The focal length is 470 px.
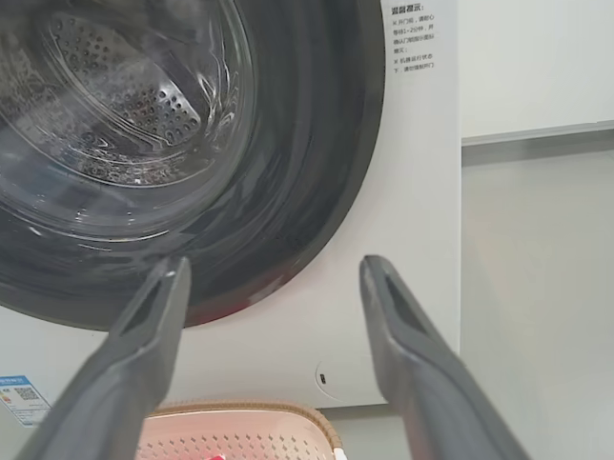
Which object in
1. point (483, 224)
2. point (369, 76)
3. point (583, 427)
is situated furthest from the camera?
point (483, 224)

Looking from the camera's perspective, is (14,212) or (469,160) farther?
(469,160)

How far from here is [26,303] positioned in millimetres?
467

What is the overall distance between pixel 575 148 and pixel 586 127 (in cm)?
12.8

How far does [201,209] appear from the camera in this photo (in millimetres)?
446

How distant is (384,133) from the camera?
0.41 meters

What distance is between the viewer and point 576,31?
37.03 inches

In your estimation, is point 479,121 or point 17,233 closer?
point 17,233

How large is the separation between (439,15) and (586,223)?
0.71 m

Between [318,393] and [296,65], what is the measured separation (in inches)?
15.34

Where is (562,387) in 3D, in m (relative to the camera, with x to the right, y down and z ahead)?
(0.337, 0.207, 0.612)

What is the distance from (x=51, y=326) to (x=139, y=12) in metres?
0.34

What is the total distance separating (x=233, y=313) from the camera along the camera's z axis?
482mm

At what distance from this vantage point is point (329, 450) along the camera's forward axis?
1.432 feet

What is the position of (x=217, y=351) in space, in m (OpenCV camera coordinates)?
(-0.104, 0.141, 0.534)

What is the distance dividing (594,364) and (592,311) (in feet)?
0.36

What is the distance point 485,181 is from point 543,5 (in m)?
0.37

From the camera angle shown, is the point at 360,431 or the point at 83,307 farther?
the point at 360,431

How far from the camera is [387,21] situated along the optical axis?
359 mm

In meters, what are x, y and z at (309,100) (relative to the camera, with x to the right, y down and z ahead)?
(0.001, -0.104, 0.384)

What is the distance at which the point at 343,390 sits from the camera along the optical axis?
57.1 centimetres

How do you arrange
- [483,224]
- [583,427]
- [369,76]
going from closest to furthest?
1. [369,76]
2. [583,427]
3. [483,224]

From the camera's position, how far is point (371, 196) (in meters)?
0.43
